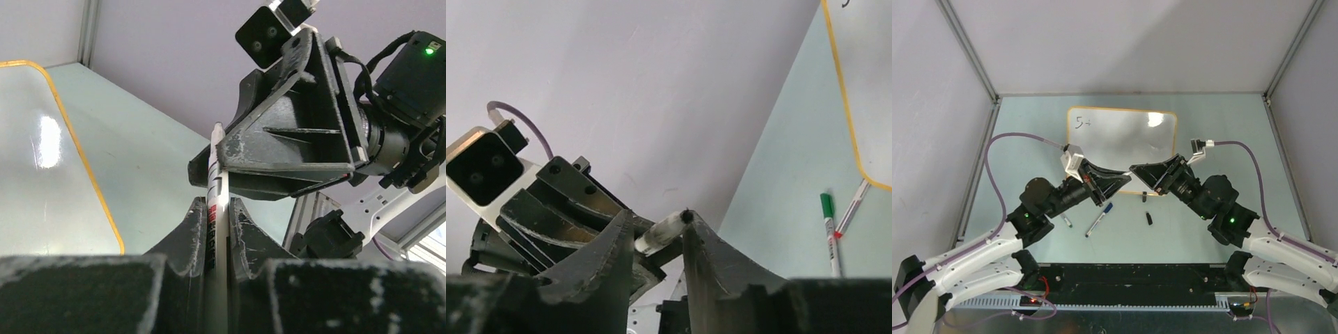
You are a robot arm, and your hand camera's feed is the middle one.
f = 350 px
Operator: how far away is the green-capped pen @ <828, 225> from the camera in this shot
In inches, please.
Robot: 18.7 inches
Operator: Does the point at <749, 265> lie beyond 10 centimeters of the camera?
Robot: no
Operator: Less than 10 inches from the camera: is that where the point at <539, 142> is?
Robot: no
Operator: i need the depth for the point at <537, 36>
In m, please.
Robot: 0.686 meters
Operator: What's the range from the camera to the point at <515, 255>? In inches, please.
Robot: 11.2 inches
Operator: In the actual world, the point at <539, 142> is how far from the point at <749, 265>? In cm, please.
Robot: 69.3 centimeters
